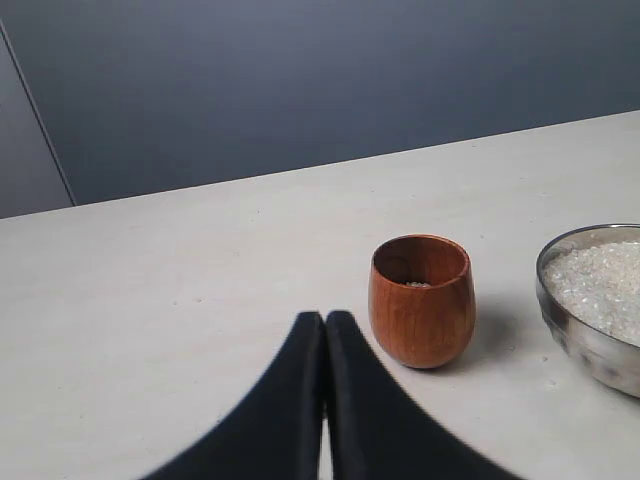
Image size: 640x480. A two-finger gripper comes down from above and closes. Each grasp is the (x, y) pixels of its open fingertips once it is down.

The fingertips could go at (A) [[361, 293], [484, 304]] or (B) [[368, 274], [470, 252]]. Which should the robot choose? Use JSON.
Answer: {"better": "A", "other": "slips"}

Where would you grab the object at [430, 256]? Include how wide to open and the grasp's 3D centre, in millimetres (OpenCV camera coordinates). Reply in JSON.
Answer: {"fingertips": [[356, 293], [485, 294]], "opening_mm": 90, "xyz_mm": [72, 55, 353]}

